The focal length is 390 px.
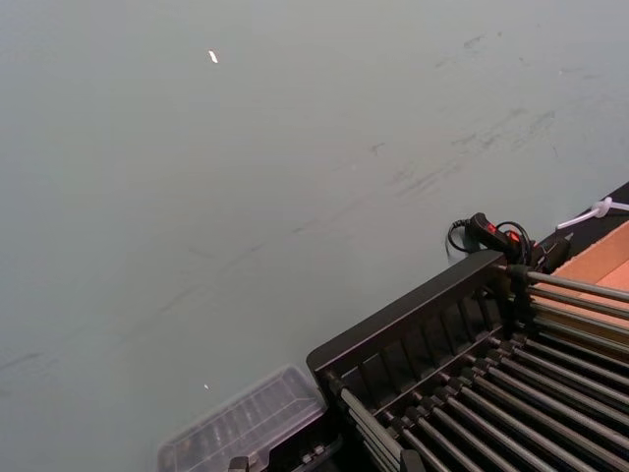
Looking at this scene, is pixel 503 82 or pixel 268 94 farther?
pixel 503 82

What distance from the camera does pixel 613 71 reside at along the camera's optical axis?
0.54m

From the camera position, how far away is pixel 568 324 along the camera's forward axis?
34.4cm

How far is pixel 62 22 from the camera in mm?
312

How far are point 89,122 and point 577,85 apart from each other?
587 mm

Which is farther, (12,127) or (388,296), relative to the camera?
(388,296)

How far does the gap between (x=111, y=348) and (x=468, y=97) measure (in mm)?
474

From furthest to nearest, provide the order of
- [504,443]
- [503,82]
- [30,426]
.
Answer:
[503,82] → [30,426] → [504,443]

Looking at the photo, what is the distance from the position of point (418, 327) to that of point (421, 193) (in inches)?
6.56

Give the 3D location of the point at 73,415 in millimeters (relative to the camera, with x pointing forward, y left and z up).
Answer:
(375, 238, -174)

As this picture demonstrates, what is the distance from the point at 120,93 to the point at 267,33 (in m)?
0.14

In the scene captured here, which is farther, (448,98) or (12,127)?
(448,98)

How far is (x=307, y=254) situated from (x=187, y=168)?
5.86 inches

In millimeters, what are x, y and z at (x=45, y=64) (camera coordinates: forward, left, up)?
(314, 221, 140)

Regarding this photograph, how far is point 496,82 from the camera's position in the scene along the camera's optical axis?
0.47 metres

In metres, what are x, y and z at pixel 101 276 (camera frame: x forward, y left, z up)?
(0.357, 0.199, -0.037)

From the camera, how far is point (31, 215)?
13.04 inches

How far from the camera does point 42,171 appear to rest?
1.074ft

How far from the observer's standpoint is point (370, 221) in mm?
442

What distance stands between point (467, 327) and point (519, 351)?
5.0cm

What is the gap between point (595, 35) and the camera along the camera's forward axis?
511 mm

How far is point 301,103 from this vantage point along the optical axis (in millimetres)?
388

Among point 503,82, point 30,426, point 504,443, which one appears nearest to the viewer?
point 504,443
